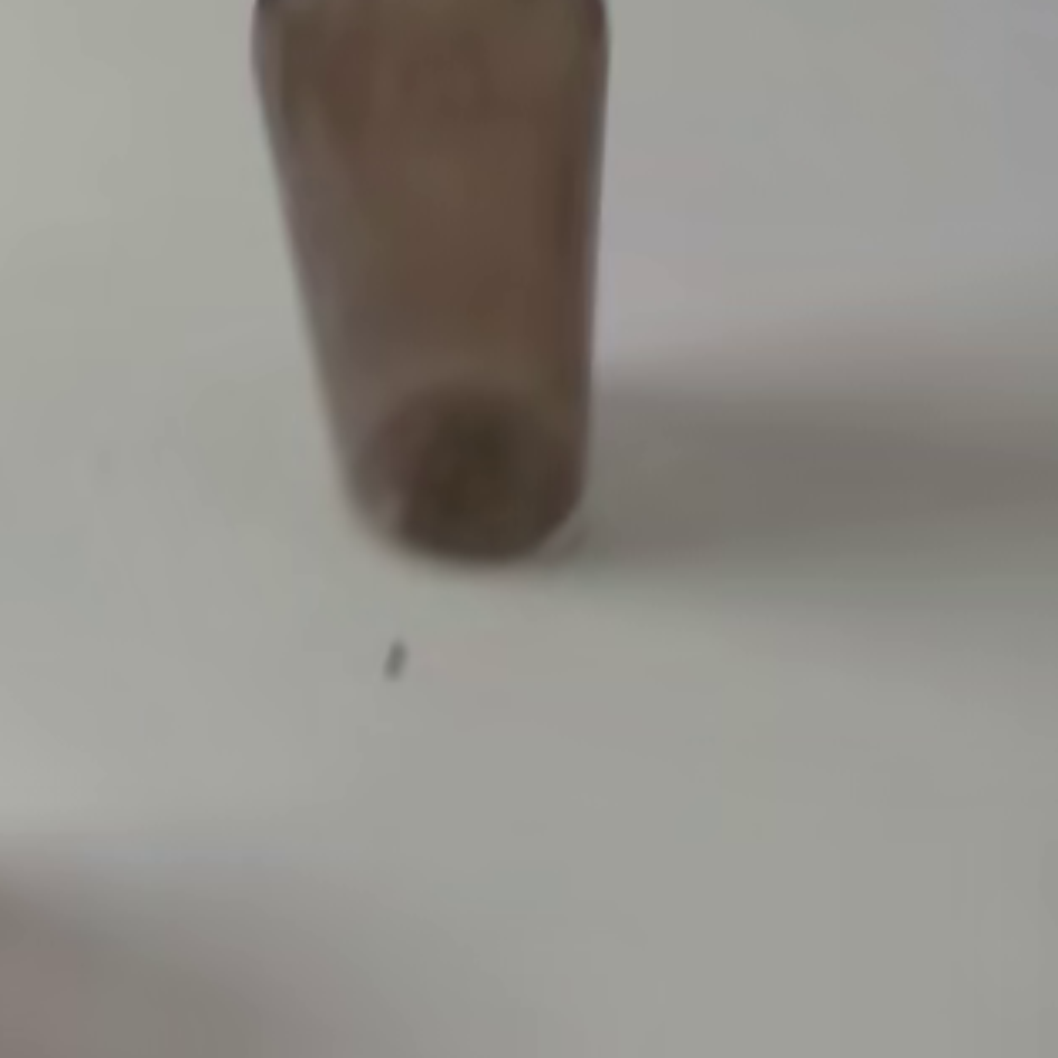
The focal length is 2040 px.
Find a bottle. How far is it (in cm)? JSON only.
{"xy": [431, 18], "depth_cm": 35.4}
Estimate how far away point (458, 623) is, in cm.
49.2
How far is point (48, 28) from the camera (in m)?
0.615
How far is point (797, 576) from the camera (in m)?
0.493
